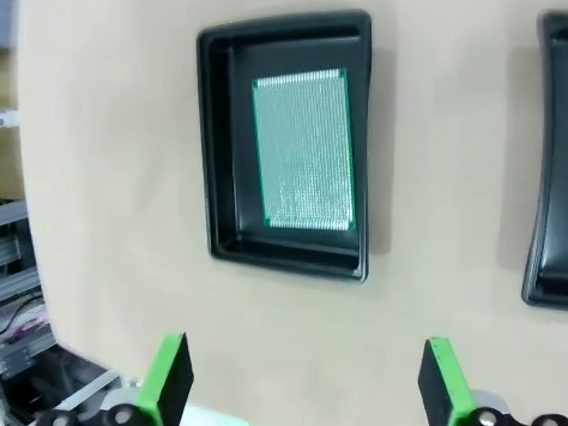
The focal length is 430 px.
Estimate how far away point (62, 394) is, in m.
1.935
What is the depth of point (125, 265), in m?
0.455
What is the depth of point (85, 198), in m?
0.458
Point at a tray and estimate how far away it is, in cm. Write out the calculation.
Pixel: (319, 52)
Opposite edges: (284, 17), (284, 269)
Size in the image = 269 - 17 = 252 px
Actual size ~ 18.7 cm
Depth = focal length * actual size / size in the image = 430 * 18.7 / 252 = 31.9 cm
